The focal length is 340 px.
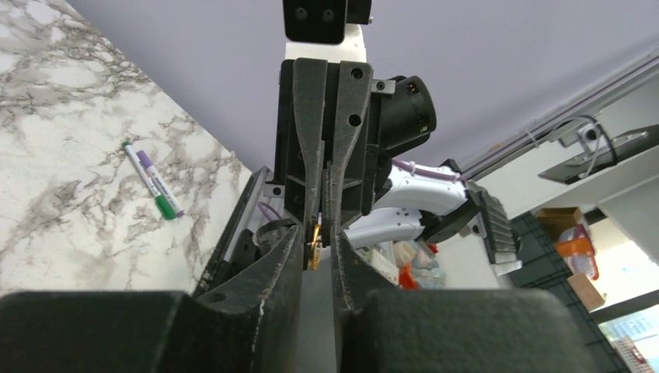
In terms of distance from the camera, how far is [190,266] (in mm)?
501

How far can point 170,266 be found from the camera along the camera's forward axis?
0.48 metres

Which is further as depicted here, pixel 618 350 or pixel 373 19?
pixel 618 350

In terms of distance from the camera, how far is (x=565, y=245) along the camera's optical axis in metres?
2.39

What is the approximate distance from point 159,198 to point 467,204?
46.8 centimetres

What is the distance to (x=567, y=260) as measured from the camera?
2.36m

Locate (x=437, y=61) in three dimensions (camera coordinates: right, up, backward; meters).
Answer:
(0.202, 0.249, -0.648)

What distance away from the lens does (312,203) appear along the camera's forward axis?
0.17 metres

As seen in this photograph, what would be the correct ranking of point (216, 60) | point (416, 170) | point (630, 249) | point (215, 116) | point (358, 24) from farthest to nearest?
point (630, 249), point (215, 116), point (216, 60), point (416, 170), point (358, 24)

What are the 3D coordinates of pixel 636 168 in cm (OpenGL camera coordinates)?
(238.5, 17.6, -261.3)

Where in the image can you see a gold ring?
(315, 249)

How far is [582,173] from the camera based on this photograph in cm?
56.9

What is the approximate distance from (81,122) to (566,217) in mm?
3003

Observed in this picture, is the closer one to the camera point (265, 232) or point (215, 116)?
point (265, 232)

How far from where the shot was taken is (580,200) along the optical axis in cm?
279.5

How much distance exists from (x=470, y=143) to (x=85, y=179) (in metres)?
0.71

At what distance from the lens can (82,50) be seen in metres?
0.56

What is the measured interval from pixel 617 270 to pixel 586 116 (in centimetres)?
259.5
